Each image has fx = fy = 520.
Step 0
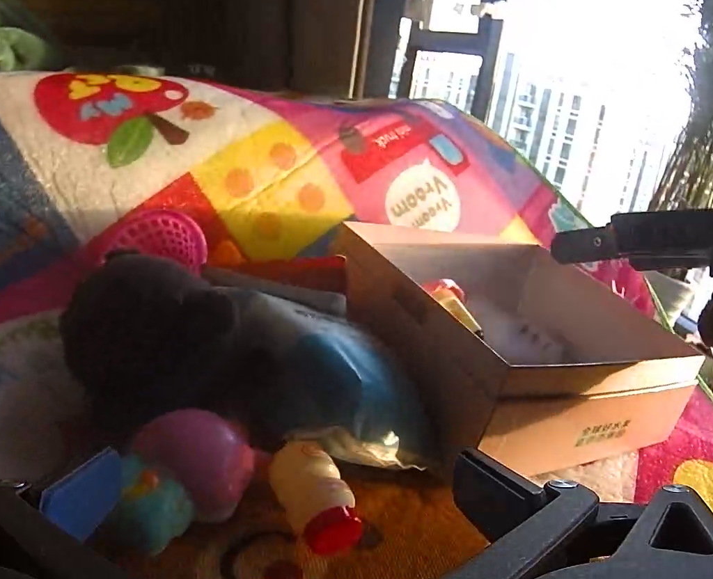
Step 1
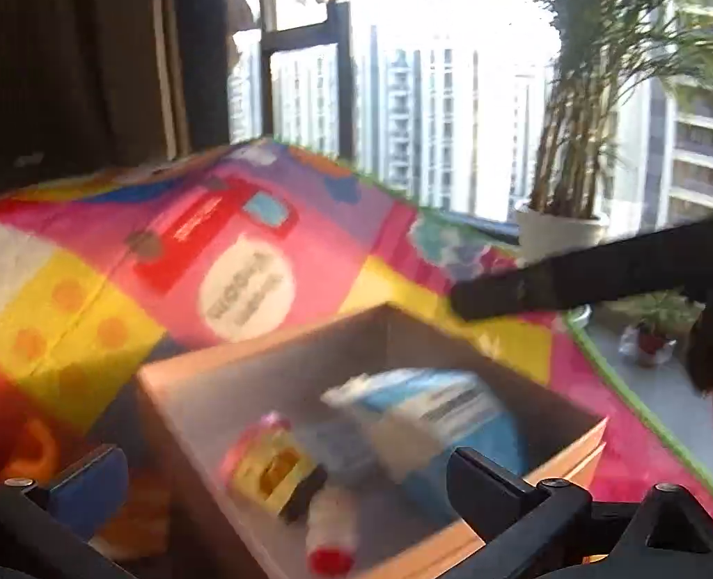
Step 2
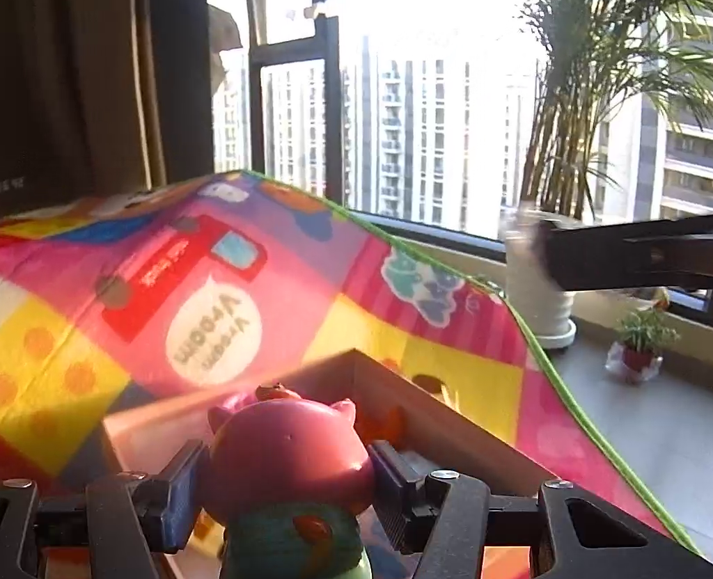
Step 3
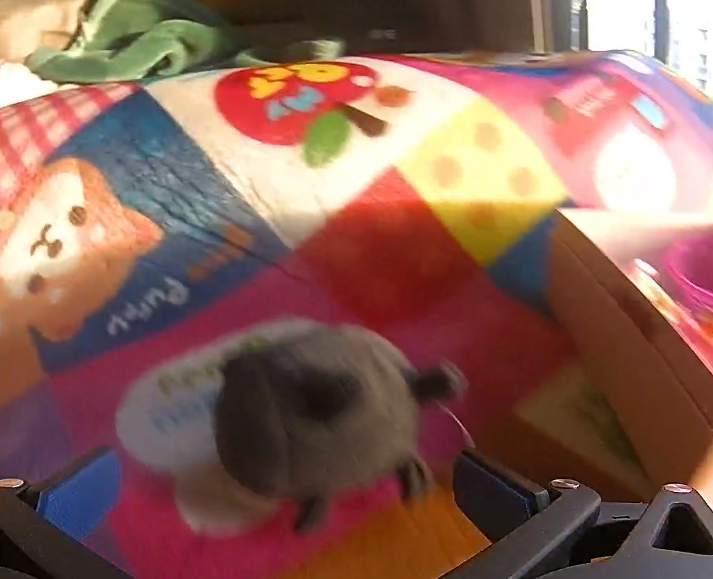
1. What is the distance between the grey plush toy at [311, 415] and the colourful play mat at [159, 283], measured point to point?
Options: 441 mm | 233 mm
233 mm
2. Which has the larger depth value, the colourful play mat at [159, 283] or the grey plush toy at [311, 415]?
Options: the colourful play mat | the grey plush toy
the colourful play mat
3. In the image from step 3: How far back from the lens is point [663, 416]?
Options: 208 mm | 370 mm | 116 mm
208 mm
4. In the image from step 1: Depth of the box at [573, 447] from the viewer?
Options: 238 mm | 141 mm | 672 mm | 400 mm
238 mm
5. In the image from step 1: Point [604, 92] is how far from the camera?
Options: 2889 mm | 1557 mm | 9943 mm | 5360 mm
1557 mm
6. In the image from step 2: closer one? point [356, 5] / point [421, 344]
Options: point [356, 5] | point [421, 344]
point [421, 344]
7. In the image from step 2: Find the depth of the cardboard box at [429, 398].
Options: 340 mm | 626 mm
340 mm
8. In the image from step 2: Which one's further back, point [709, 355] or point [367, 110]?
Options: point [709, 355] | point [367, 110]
point [367, 110]
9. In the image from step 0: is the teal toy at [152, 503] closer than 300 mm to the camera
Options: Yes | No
Yes
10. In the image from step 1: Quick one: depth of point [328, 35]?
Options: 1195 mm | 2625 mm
2625 mm
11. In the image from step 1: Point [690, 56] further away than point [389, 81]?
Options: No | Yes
No
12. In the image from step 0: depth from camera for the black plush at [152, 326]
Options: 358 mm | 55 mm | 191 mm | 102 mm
191 mm
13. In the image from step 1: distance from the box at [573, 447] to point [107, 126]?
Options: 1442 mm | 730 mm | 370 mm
730 mm
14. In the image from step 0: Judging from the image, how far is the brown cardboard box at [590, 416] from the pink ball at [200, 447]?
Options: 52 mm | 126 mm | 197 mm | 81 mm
197 mm
